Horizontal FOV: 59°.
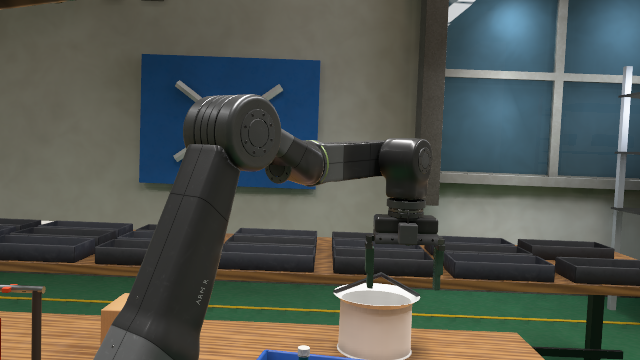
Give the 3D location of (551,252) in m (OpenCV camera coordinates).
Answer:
(1.443, 0.452, 3.493)

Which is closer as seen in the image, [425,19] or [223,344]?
[223,344]

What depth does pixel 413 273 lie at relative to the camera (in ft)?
9.466

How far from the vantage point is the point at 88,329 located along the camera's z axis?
2110 millimetres

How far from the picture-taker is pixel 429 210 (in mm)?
6104

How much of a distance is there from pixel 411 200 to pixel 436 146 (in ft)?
15.910

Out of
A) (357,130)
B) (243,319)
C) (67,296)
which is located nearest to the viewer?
(243,319)

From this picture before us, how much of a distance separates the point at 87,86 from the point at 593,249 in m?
5.156

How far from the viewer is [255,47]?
602.7 centimetres

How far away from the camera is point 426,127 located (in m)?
5.696

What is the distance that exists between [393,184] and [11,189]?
20.472ft

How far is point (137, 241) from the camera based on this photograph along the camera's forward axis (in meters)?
3.144

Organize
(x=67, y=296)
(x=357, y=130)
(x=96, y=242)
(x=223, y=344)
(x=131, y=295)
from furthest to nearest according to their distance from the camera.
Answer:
1. (x=357, y=130)
2. (x=67, y=296)
3. (x=96, y=242)
4. (x=223, y=344)
5. (x=131, y=295)

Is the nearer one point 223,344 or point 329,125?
point 223,344

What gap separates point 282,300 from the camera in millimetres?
5456

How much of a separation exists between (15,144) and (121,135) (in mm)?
1168

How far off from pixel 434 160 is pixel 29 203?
440.2cm

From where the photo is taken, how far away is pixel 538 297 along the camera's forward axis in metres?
5.951

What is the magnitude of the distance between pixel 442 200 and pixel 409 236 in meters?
5.262

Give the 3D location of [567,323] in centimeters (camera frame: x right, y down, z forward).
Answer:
(223.4, 129.5, 505.9)

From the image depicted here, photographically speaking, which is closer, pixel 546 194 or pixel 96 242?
pixel 96 242

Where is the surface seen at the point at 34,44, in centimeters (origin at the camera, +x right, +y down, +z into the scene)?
(-308.4, -146.3, 605.3)

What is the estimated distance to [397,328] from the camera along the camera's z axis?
6.257ft
